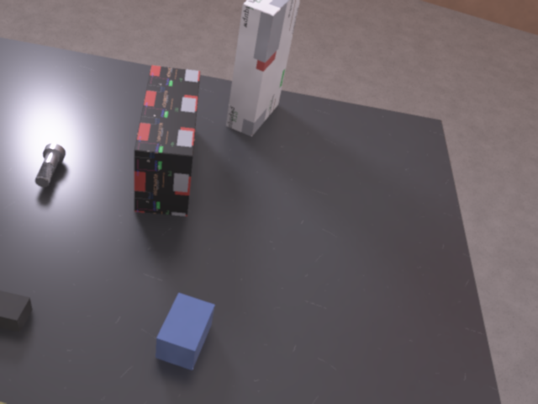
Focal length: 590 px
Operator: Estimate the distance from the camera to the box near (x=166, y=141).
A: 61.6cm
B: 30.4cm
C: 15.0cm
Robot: A: 61.6cm
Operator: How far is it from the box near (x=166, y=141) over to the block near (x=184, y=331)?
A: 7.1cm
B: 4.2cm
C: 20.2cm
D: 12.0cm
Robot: C: 20.2cm
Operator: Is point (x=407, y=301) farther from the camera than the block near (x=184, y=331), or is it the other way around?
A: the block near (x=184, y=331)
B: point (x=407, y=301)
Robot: B: point (x=407, y=301)
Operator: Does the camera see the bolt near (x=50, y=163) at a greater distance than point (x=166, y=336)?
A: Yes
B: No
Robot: A: Yes
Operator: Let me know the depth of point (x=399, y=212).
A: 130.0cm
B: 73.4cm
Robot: B: 73.4cm
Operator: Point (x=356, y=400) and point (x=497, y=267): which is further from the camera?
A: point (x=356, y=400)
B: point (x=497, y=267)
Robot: B: point (x=497, y=267)
